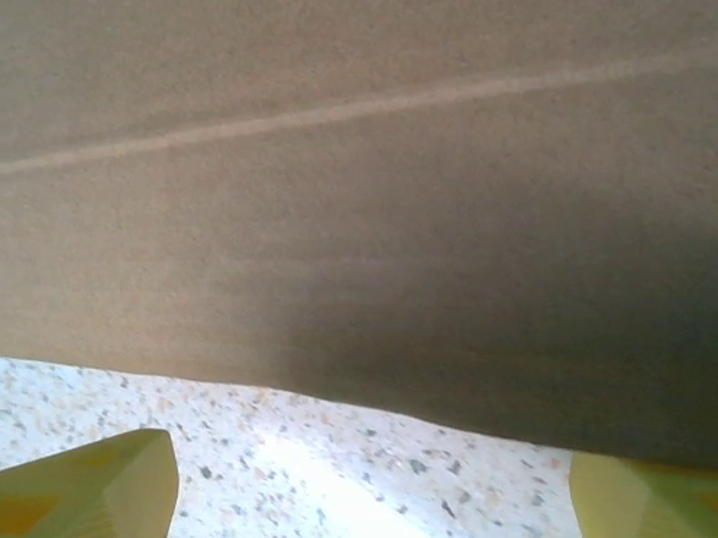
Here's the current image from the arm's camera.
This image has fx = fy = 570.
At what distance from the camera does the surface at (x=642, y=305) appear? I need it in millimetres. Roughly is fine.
73 mm.

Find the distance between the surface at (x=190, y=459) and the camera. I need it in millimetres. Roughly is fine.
178 mm.

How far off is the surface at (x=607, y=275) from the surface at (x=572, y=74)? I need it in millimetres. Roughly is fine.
28 mm.

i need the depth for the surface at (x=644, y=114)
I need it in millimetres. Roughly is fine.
72 mm.

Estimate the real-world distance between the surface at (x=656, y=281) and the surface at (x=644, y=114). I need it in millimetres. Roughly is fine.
22 mm.

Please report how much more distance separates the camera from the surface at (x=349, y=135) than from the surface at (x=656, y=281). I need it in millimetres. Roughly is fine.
22 mm.

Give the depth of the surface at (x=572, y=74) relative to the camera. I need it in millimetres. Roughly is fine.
76 mm.

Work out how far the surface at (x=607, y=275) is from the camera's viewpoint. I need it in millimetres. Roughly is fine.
75 mm.

